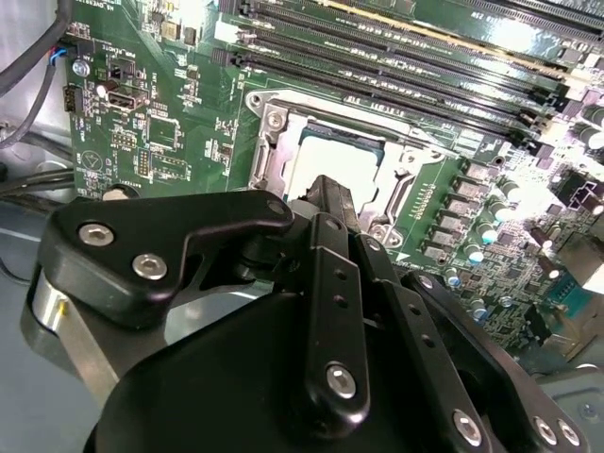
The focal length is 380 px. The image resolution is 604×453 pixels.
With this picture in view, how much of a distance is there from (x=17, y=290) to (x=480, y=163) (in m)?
0.256

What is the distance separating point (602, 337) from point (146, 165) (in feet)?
0.878

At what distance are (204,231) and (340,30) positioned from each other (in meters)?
0.119

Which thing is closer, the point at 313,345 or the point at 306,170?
the point at 313,345

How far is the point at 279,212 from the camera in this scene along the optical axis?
117 millimetres

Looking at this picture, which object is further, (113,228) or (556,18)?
(556,18)

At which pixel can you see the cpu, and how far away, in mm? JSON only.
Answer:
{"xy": [328, 154], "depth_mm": 188}

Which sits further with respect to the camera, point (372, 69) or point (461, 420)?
point (372, 69)

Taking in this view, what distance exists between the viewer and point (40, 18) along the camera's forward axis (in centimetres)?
18.5

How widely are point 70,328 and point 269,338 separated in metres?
0.039

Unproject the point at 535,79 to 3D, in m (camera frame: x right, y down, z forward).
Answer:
(0.105, -0.064, 0.166)

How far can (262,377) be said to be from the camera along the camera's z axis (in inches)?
2.67

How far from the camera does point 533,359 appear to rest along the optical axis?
0.241 m

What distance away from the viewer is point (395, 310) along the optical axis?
0.306ft

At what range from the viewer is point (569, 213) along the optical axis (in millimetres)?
201

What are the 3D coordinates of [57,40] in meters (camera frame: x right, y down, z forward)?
(-0.105, -0.079, 0.159)

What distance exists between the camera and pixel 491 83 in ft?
0.550

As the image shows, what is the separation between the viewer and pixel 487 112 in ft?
0.575
